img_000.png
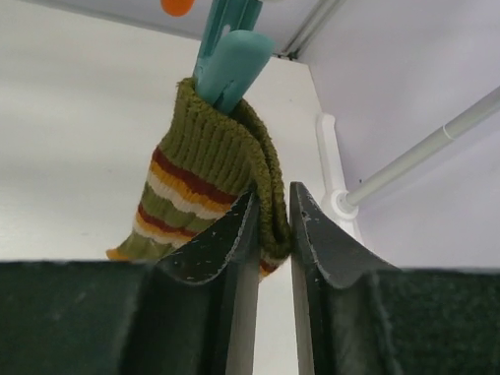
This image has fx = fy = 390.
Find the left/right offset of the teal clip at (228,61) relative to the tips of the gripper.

left: 0.016m

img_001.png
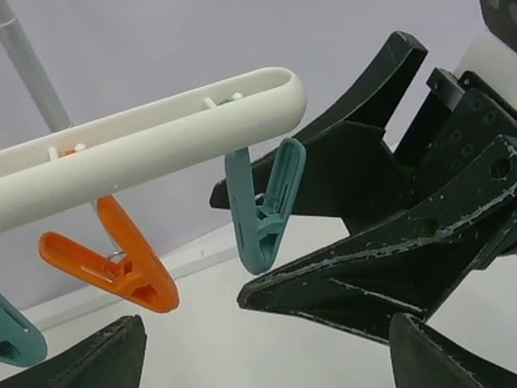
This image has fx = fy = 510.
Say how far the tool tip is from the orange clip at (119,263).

0.065m

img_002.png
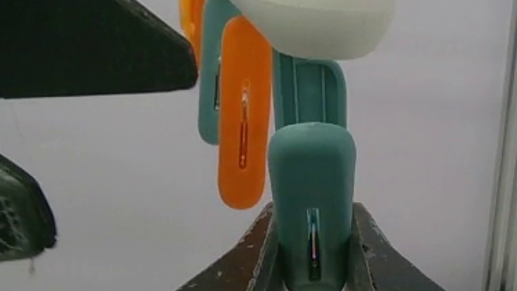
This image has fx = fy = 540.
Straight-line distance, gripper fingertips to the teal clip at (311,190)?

0.036m

